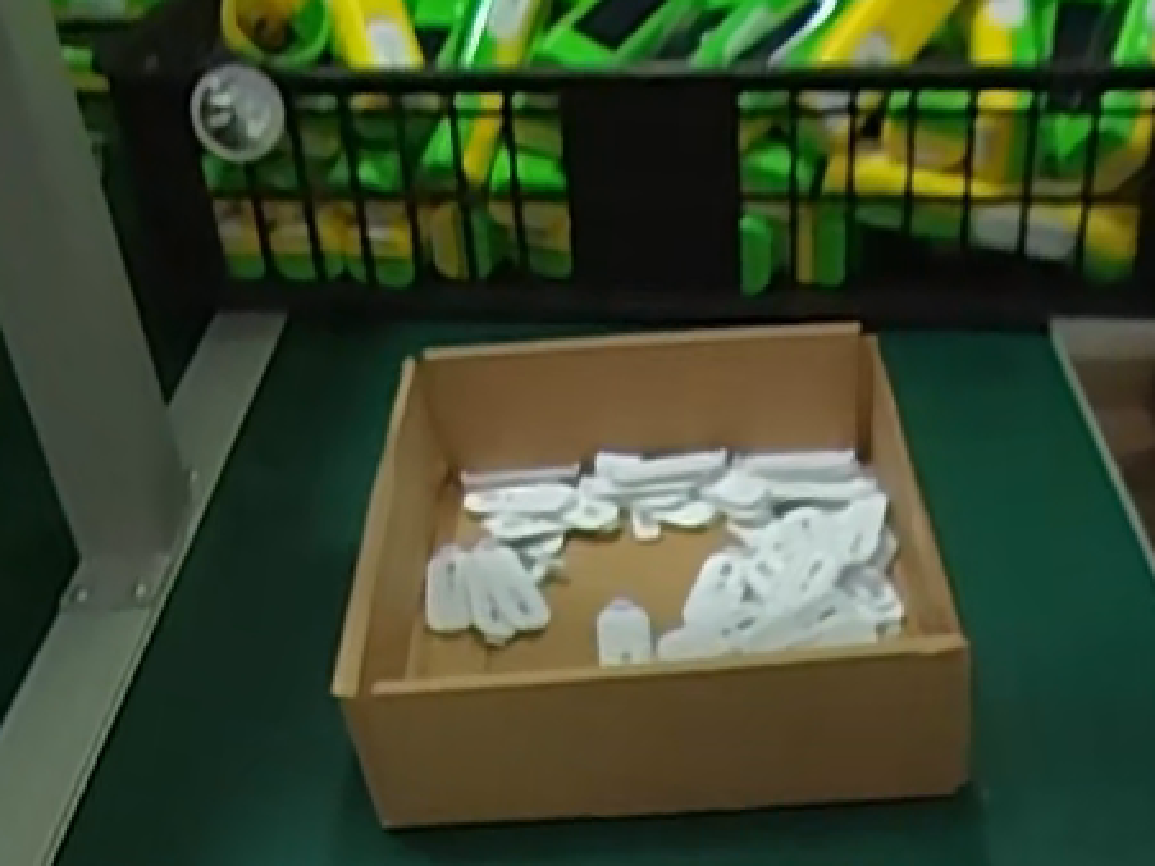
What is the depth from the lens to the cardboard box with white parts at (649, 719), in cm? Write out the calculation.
Edges: (338, 645), (970, 645)
True span parallel to the image plane ≈ 23.6 cm
Span in pixels = 970 − 338 = 632 px
Focal length ≈ 1530 px
Depth = focal length × true span ÷ span in pixels = 1530 × 23.6 ÷ 632 = 57.1 cm
